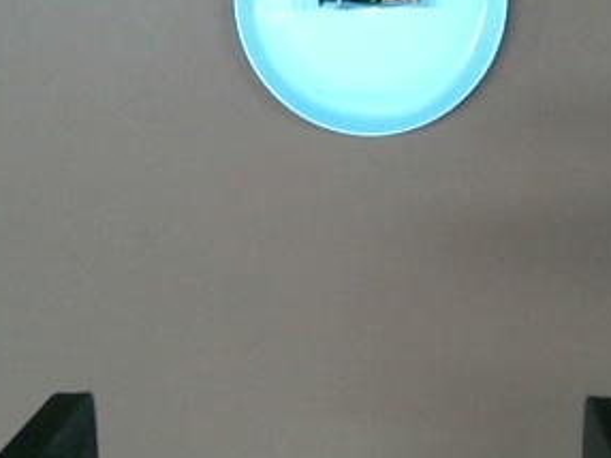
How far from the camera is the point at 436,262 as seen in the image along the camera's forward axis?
0.60 meters

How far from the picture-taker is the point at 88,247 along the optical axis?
632 millimetres

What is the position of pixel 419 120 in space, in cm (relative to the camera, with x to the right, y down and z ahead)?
(8.0, -7.5, 56.6)

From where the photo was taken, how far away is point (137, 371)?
2.134 ft

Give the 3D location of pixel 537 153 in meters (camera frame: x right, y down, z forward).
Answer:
(0.165, -0.054, 0.574)

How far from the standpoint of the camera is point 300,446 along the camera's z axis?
649mm

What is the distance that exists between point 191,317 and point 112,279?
0.07 metres

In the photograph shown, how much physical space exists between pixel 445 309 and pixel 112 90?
0.29m

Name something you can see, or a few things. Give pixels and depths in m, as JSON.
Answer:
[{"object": "blue plate", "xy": [289, 56], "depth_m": 0.573}]

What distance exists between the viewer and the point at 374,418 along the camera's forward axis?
637 mm

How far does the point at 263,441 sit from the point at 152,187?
209mm

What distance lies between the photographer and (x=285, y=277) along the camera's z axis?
619 millimetres

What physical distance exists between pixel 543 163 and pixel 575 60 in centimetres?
7.6

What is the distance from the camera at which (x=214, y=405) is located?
0.65 meters

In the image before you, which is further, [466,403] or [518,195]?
[466,403]

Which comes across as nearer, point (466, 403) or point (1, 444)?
point (466, 403)

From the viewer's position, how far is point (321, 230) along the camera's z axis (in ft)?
1.99

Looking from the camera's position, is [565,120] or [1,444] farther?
[1,444]
